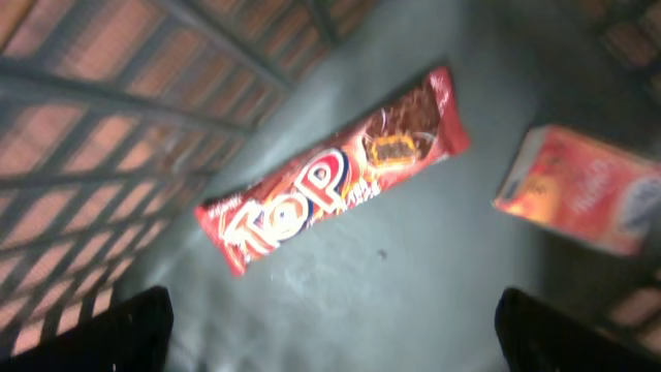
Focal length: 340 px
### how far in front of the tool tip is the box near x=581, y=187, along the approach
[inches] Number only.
3.5

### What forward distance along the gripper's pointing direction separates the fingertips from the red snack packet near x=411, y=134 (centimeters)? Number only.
12.4

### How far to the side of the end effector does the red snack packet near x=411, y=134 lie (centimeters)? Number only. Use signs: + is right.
4.8

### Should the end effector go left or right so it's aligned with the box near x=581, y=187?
right

